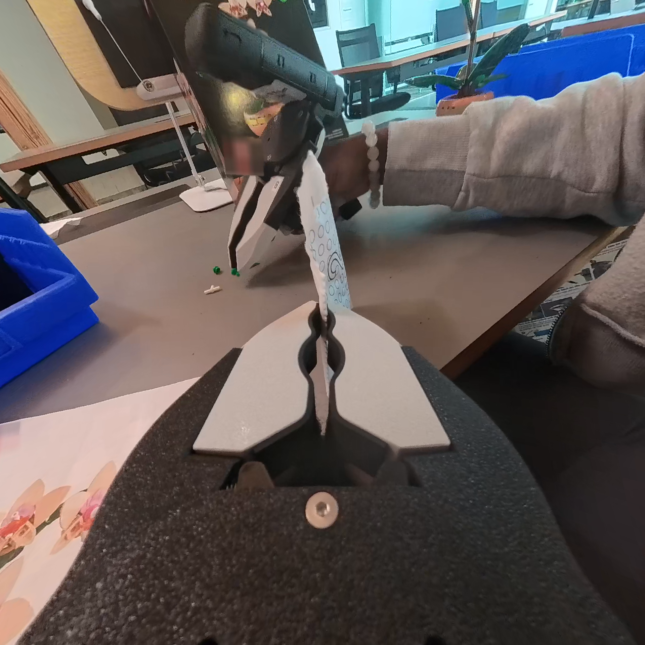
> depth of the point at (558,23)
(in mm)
The point at (558,23) has a depth from the camera of 2804 millimeters.
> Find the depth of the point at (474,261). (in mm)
The camera sees the point at (474,261) at a depth of 233 millimeters.
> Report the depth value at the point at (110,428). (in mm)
In this image, the depth of the point at (110,428) is roughly 171 millimeters.
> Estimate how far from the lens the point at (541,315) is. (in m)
The distance between the lens and the point at (541,315) is 0.728 meters.
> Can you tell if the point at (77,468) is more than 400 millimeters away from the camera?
no
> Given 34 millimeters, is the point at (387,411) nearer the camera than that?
no
